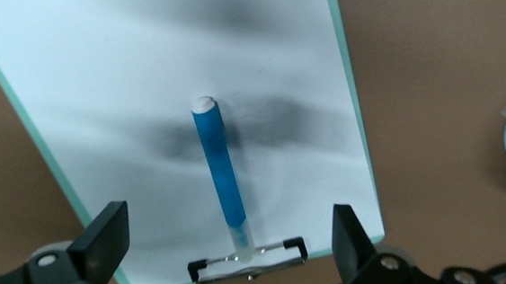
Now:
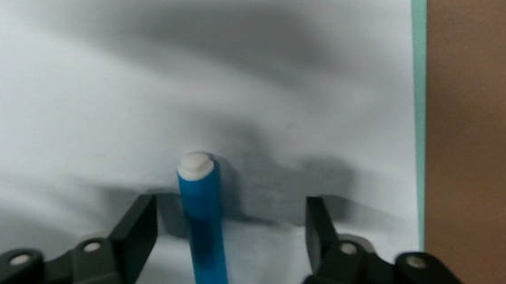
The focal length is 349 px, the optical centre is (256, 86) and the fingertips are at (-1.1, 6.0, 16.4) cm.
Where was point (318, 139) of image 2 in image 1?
[280, 79]
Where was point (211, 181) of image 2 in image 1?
[214, 115]
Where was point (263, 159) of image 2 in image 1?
[246, 96]
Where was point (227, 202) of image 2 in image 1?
[227, 128]
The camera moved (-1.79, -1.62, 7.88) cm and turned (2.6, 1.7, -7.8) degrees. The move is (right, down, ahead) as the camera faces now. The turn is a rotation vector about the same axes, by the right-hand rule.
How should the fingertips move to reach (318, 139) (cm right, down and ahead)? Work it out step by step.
Match in image 1: (280, 79)
Lens distortion: small
Corrected for the turn = (280, 79) rotated by (-2.6, -1.7, 7.8) degrees = (269, 97)
Parallax in x = 269 - 318 = -49 px
Pixels from centre = 269 - 256 = 13 px
Depth = (focal length * move right - pixels from centre * move ahead) / parallax = (349 * (-1.79) - 13 * 7.88) / (-49) = (-624.71 - 102.44) / (-49) = -727.15 / (-49) = 14.8 cm
Right of the camera = (x - centre x) * depth / focal length = (318 - 256) * 14.8 / 349 = 2.6 cm
Down from the camera = (y - centre y) * depth / focal length = (139 - 86) * 14.8 / 349 = 2.2 cm
Offset = (right, down, depth) - fingertips = (2.6, 2.2, 14.8) - (-1.1, 6.0, 16.4) = (3.7, -3.8, -1.6) cm
Between the fingers? no
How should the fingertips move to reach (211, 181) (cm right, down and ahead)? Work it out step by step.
Match in image 1: (214, 115)
Lens distortion: small
Corrected for the turn = (214, 115) rotated by (-2.6, -1.7, 7.8) degrees = (199, 124)
Parallax in y = 124 - 181 = -57 px
Pixels from centre = 124 - 86 = 38 px
Depth = (focal length * move down - pixels from centre * move ahead) / parallax = (349 * (-1.62) - 38 * 7.88) / (-57) = (-565.38 - 299.44) / (-57) = -864.82 / (-57) = 15.2 cm
Right of the camera = (x - centre x) * depth / focal length = (211 - 256) * 15.2 / 349 = -2.0 cm
Down from the camera = (y - centre y) * depth / focal length = (181 - 86) * 15.2 / 349 = 4.1 cm
Offset = (right, down, depth) - fingertips = (-2.0, 4.1, 15.2) - (-1.1, 6.0, 16.4) = (-0.9, -1.9, -1.2) cm
Between the fingers? no
